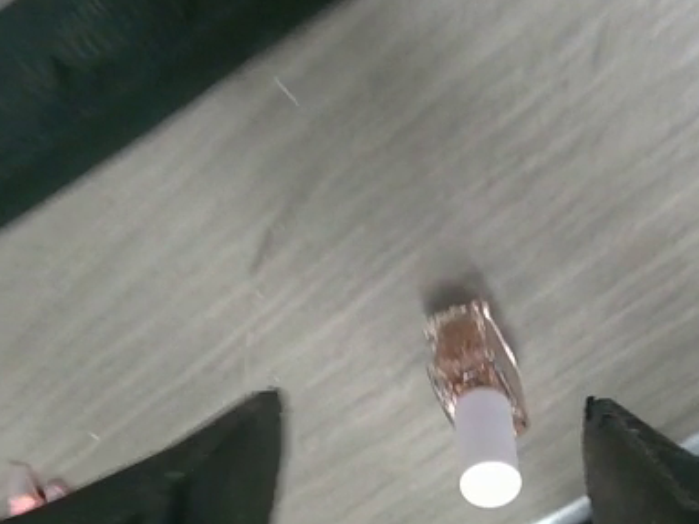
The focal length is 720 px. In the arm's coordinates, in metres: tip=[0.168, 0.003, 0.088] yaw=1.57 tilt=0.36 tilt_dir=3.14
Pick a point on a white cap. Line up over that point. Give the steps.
White cap: pixel (484, 420)
Where the gripper would land: (435, 253)
Gap right in the picture: about 0.013 m
Gap up in the picture: about -0.025 m
Picture right, in the arm's axes = (cos(yaw), sin(yaw)) = (cos(1.57), sin(1.57)) = (0.001, 1.000)
Picture up, in the arm's axes = (-sin(yaw), cos(yaw)) = (-1.000, 0.001)
Move = gap right * picture right + gap up * picture up = 0.013 * (0.001, 1.000) + (-0.025) * (-1.000, 0.001) = (0.025, 0.013) m
Target = tip + move = (0.168, 0.003) + (0.025, 0.013) = (0.193, 0.016) m
Distance to move = sqrt(0.025^2 + 0.013^2) = 0.028 m
Lined up to begin with (within 0.02 m)? 0.028 >= 0.02, so no
